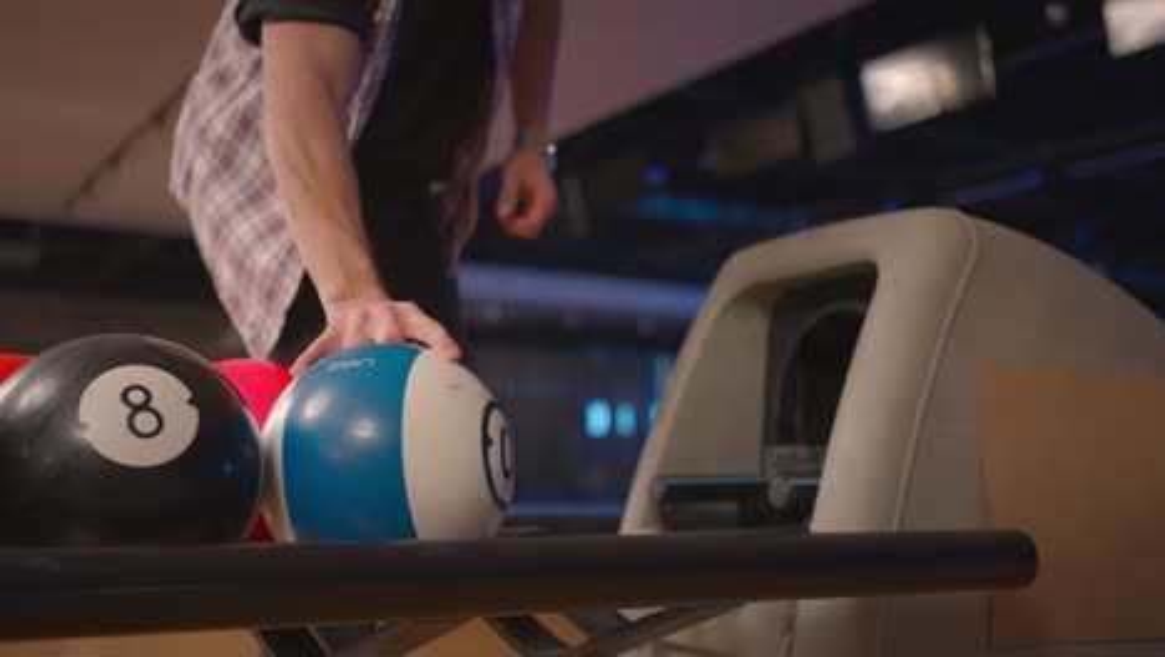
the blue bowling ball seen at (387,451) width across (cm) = 22
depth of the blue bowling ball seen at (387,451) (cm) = 167
